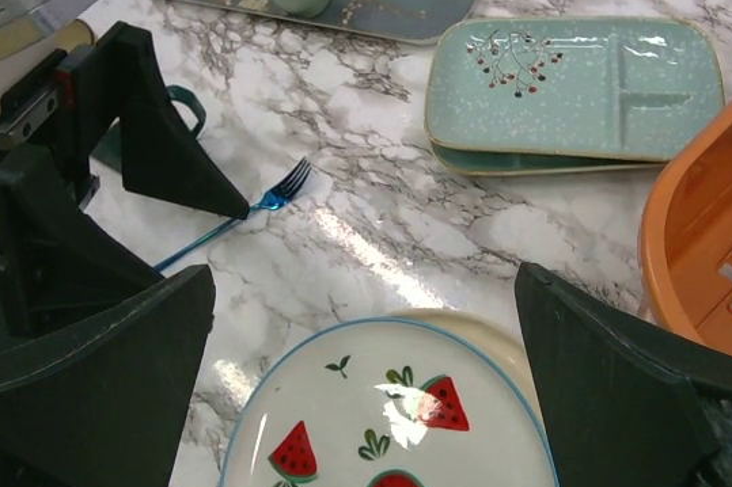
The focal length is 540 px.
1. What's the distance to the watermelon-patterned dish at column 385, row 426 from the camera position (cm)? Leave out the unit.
32.5
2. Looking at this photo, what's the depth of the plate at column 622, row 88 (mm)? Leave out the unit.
417
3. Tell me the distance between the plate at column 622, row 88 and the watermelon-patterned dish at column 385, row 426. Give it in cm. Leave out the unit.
30.9
